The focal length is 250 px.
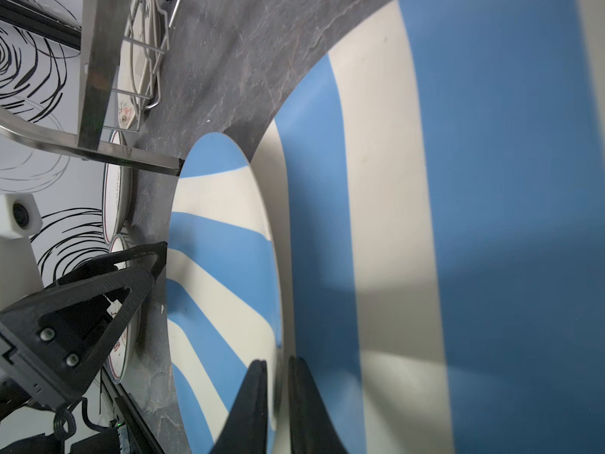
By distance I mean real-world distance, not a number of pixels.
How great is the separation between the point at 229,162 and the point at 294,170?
44 millimetres

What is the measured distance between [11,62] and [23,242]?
64.2 cm

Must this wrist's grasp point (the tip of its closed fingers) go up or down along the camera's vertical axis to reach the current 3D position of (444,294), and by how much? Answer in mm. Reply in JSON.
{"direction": "up", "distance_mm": 31}

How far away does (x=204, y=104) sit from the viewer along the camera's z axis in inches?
8.40

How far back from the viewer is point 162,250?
9.70 inches

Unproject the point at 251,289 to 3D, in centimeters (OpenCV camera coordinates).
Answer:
(-2.8, 3.2, 13.4)

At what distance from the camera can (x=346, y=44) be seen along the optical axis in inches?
3.88

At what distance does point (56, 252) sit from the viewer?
1.689 ft

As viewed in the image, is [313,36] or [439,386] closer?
[439,386]

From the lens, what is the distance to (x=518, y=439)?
2.79 inches

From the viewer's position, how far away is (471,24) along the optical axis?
0.07 m

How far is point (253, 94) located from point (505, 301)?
158mm

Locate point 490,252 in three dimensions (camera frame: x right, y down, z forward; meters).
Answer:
(0.049, 0.006, 0.072)

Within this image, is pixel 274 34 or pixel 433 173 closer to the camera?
pixel 433 173

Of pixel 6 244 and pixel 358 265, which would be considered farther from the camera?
pixel 6 244

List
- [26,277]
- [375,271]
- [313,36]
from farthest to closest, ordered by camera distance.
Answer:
[26,277] > [313,36] > [375,271]

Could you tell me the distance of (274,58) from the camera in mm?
148

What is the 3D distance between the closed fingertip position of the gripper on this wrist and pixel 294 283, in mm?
39

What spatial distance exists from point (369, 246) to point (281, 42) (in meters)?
0.12

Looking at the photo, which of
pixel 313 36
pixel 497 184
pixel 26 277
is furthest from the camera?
pixel 26 277

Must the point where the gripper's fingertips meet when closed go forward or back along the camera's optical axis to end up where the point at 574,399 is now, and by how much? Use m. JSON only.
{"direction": "back", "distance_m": 0.028}

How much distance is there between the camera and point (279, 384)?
9.9 cm

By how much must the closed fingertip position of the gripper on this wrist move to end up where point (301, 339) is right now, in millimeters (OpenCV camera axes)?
(10, -1, 26)

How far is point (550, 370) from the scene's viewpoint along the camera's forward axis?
0.223ft

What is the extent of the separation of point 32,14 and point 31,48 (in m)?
0.07

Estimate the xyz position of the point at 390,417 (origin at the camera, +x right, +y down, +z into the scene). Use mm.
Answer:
(31, 64, 95)

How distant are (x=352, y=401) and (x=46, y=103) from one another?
827 millimetres
